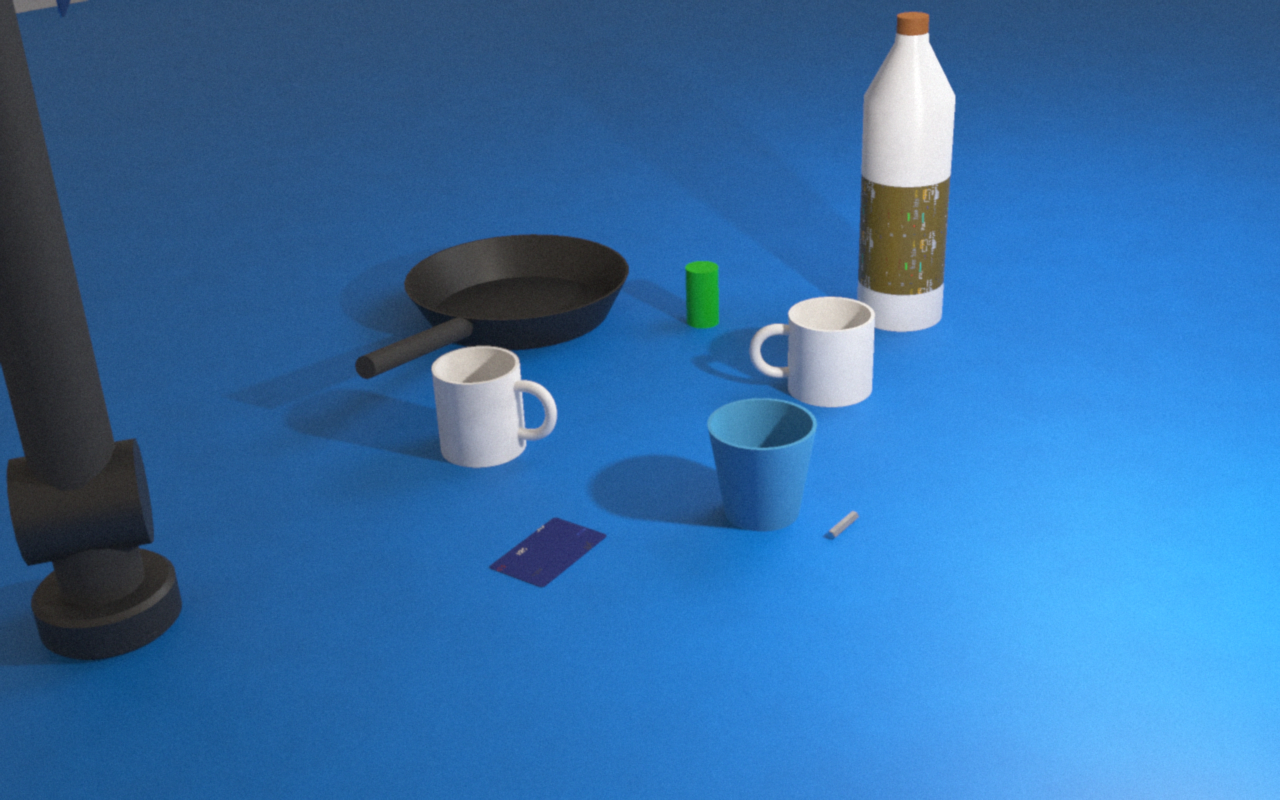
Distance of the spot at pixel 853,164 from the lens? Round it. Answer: I'd say 6 feet.
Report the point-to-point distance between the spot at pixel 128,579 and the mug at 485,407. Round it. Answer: It's about 1 foot.
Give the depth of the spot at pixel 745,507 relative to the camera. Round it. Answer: Its depth is about 4 feet.
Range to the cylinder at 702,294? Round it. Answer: It's about 5 feet away.
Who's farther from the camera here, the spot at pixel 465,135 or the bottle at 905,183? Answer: The spot at pixel 465,135 is further away.
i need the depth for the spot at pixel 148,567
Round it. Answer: It's 4 feet away.
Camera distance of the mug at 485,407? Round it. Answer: Close to 4 feet.
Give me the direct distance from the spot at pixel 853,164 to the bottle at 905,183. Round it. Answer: That's roughly 2 feet.
